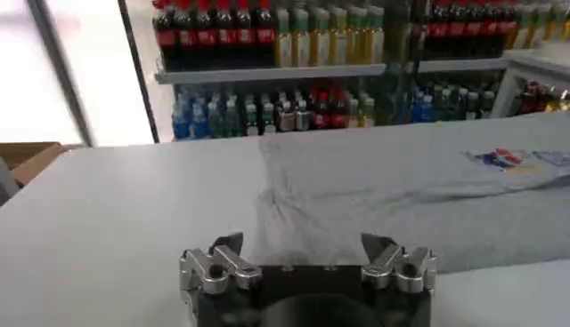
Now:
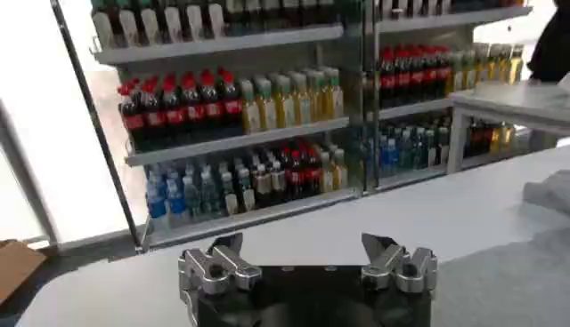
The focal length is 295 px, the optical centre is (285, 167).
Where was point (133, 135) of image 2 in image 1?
[164, 52]
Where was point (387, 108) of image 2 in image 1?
[431, 60]
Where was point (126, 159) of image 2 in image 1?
[156, 76]
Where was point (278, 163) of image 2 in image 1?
[304, 103]
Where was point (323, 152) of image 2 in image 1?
[352, 99]
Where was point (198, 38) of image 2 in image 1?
out of view
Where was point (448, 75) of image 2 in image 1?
[511, 30]
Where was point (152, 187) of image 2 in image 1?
[179, 108]
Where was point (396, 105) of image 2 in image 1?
[442, 57]
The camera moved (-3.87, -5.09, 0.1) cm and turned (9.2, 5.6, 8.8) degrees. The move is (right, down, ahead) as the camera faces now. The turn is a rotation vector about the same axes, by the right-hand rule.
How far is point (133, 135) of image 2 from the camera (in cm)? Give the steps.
Match in image 1: (164, 52)
Lens distortion: small
Without the rotation = (164, 52) rotated by (-9.2, -5.6, -8.8) degrees = (122, 121)
Disparity in y = 121 − 135 = -14 px
Pixels from centre = 121 − 167 = -46 px
Depth = (focal length × move down − pixels from centre × move ahead) ÷ disparity = (295 × (-5.09) − (-46) × 0.1) ÷ (-14) = (-1501.55 − (-4.6)) ÷ (-14) = -1496.95 ÷ (-14) = 106.9 cm
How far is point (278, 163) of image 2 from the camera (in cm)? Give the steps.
Match in image 1: (304, 103)
Lens distortion: small
Without the rotation = (304, 103) rotated by (-9.2, -5.6, -8.8) degrees = (269, 151)
Disparity in y = 151 − 163 = -12 px
Pixels from centre = 151 − 167 = -16 px
Depth = (focal length × move down − pixels from centre × move ahead) ÷ disparity = (295 × (-5.09) − (-16) × 0.1) ÷ (-12) = (-1501.55 − (-1.6)) ÷ (-12) = -1499.95 ÷ (-12) = 125.0 cm
